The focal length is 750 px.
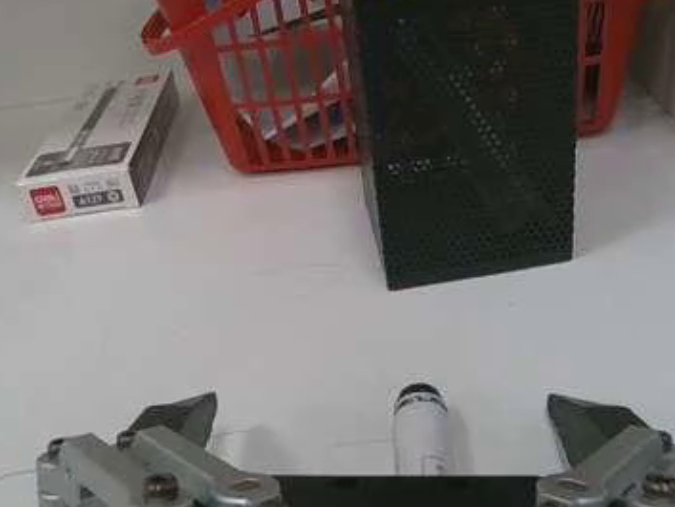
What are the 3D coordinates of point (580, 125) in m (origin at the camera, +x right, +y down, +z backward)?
(0.120, -0.063, -0.366)

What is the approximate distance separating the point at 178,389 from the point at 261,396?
0.098 feet

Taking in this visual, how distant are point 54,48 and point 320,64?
264 mm

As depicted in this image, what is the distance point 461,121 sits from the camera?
25.1 cm

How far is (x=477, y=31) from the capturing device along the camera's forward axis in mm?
236

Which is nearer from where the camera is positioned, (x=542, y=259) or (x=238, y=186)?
(x=542, y=259)

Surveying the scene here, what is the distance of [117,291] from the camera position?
31.3cm

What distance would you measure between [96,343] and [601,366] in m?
0.18

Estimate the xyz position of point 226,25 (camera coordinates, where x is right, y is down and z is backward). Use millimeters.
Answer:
(-49, -100, -327)

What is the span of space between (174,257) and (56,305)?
5.3 cm

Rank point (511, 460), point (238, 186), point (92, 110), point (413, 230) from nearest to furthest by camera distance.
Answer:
point (511, 460), point (413, 230), point (238, 186), point (92, 110)

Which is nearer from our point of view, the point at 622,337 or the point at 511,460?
the point at 511,460

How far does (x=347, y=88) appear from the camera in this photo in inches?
13.65

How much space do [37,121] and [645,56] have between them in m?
0.39

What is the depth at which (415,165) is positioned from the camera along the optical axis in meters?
0.26

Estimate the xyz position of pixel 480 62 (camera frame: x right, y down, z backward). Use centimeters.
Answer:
(4.7, -6.2, -24.1)

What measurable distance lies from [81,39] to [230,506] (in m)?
0.46

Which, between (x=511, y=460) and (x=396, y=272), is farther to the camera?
(x=396, y=272)

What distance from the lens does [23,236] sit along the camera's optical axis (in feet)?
1.20

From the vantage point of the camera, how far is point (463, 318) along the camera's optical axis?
0.27 metres

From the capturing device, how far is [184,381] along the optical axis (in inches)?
10.15

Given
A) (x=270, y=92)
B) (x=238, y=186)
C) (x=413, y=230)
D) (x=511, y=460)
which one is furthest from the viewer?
(x=238, y=186)

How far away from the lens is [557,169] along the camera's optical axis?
0.868 feet
